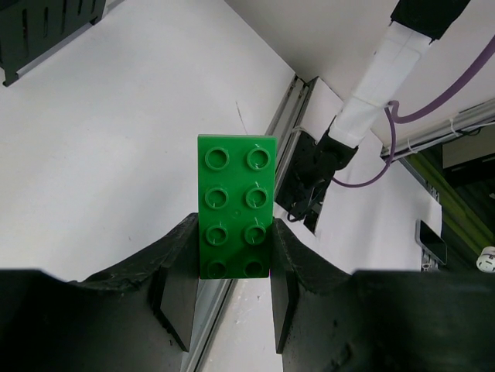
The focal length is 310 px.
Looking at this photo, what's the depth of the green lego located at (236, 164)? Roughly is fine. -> 0.12m
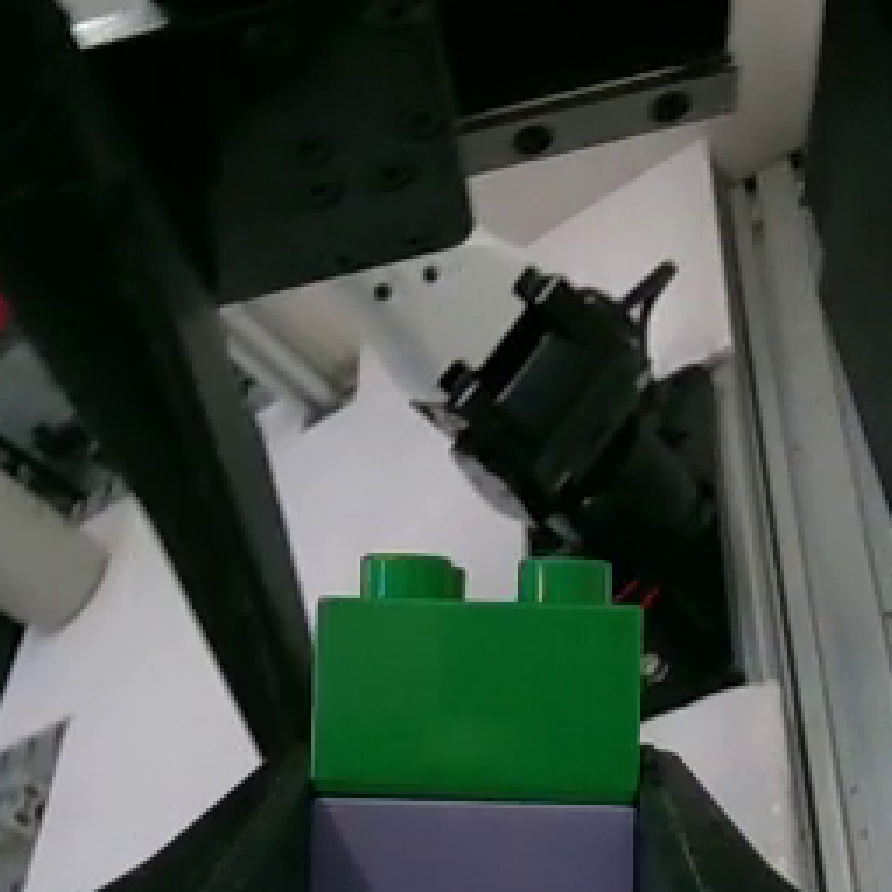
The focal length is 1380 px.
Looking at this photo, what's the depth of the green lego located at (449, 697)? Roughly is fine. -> 0.13m
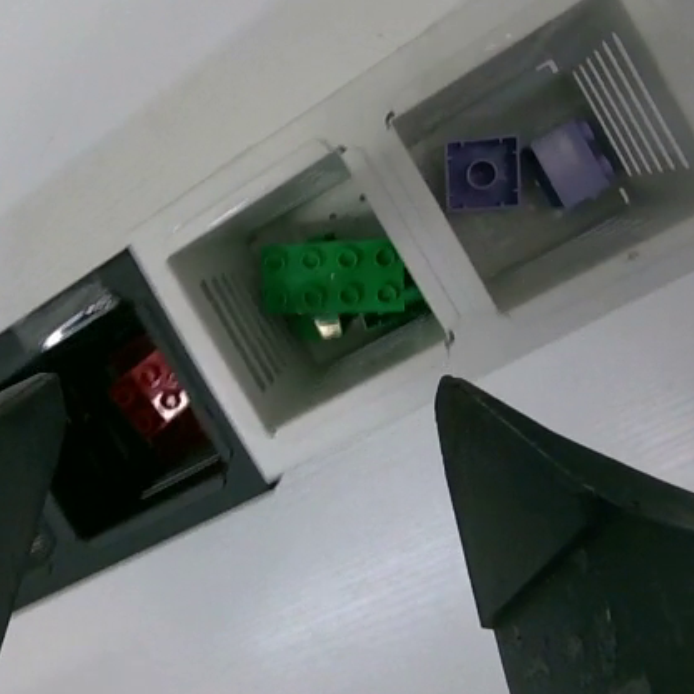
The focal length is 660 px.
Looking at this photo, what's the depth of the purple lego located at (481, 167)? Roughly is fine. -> 0.30m
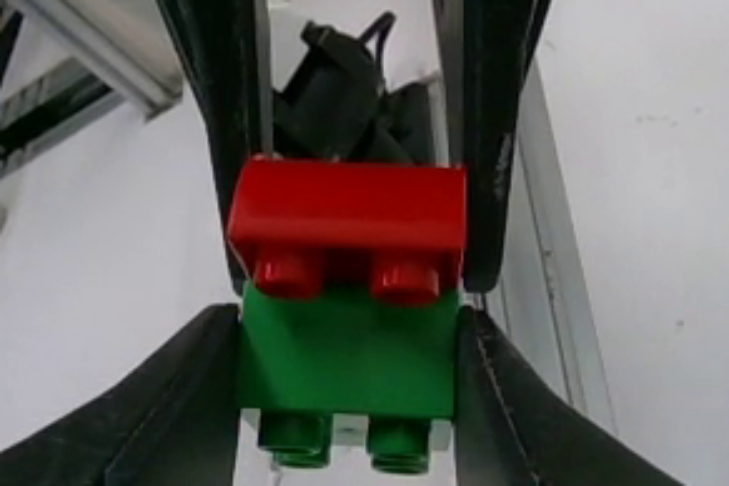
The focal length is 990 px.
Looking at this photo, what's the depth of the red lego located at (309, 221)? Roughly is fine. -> 0.13m
